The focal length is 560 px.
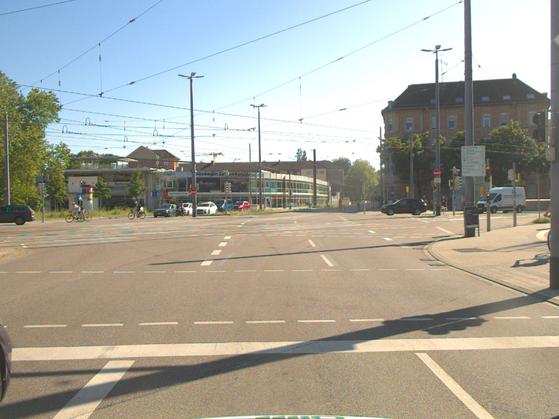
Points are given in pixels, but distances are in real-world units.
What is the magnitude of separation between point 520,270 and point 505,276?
94cm

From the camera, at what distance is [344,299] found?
369 inches

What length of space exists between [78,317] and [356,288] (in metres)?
4.99

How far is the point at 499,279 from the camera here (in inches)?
467

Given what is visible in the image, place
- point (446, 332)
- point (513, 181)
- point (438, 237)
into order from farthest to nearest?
point (513, 181)
point (438, 237)
point (446, 332)

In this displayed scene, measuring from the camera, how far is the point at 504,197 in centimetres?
6027

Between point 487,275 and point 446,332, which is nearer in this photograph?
point 446,332

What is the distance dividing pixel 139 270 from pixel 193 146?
147ft

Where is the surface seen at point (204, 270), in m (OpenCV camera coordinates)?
(-1.77, 1.38, 13.39)

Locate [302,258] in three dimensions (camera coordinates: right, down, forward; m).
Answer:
(0.64, 1.33, 16.07)

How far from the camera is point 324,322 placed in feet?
24.5

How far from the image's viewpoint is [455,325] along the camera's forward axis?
7360mm

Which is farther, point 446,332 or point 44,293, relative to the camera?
point 44,293

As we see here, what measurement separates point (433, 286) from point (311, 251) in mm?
7798

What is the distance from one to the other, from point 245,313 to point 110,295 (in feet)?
9.09

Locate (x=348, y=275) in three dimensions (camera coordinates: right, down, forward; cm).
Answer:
(151, 138, 1236)

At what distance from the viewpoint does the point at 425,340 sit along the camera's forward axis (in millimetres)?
6583

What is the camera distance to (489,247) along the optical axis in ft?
62.5

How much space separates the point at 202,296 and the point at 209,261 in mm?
6167

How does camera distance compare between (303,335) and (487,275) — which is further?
(487,275)

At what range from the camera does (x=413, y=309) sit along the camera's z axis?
8453mm

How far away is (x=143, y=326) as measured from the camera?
702 centimetres

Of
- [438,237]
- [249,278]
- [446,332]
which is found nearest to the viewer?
[446,332]
